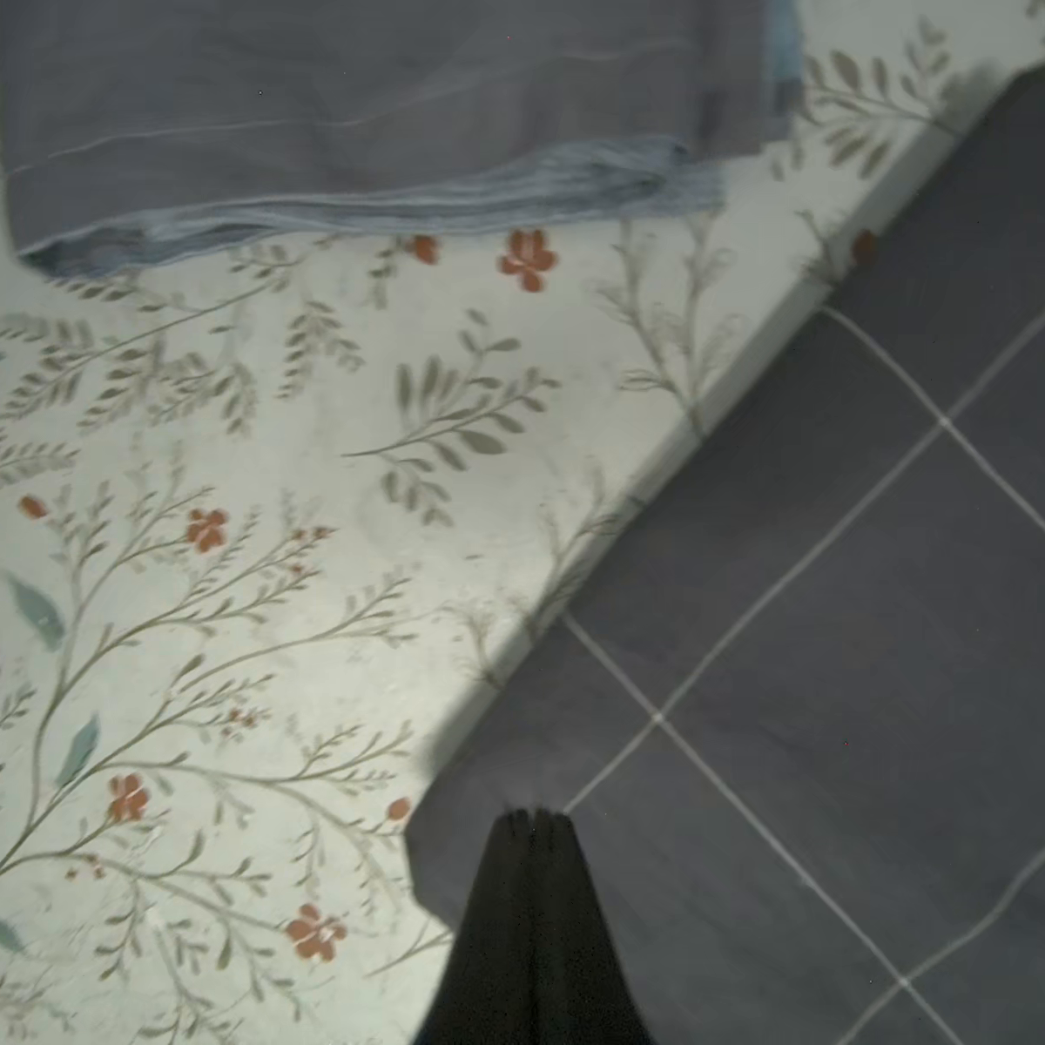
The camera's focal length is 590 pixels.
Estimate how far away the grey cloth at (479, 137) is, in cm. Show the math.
Real size ~ 20.6 cm
Edges: (2, 137), (763, 137)
Apparent size = 763 - 2 = 761 px
Distance from the camera = focal length * real size / apparent size = 590 * 20.6 / 761 = 16.0 cm
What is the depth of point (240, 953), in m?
0.195
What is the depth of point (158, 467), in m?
0.194
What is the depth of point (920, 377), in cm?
14.8
